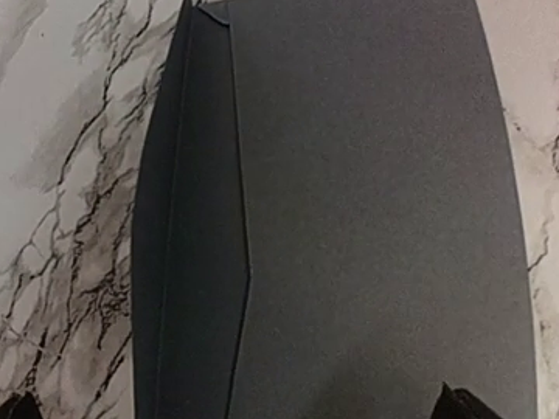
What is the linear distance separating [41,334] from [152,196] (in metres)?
0.062

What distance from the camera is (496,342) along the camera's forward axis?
137 millimetres

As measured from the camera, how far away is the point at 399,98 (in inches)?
6.60

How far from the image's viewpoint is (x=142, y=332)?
0.511 feet

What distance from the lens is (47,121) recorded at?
0.632 ft

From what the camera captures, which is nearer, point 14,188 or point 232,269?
point 232,269

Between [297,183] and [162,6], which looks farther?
[162,6]

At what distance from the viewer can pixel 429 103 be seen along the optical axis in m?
0.165

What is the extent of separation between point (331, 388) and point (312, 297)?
0.089 feet

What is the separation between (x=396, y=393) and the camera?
138 millimetres

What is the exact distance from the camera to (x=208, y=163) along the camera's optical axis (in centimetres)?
17.2

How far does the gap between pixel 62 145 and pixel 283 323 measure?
0.108 metres

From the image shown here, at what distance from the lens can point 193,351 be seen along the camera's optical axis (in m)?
0.152

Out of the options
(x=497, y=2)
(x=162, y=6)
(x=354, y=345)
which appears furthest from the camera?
(x=162, y=6)

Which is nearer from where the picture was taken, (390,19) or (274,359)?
(274,359)

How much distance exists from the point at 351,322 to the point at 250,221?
44 mm

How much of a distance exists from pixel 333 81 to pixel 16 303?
13.6 centimetres

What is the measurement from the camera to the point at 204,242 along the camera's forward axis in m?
0.164

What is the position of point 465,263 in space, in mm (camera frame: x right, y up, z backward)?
(54, -16, -146)

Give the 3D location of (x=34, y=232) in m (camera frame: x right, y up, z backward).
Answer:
(-0.088, -0.009, -0.176)

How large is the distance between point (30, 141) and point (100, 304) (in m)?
0.076

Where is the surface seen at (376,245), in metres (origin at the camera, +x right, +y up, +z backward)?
(0.029, -0.011, -0.153)

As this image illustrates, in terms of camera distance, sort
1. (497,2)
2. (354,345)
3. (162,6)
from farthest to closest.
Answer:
1. (162,6)
2. (497,2)
3. (354,345)
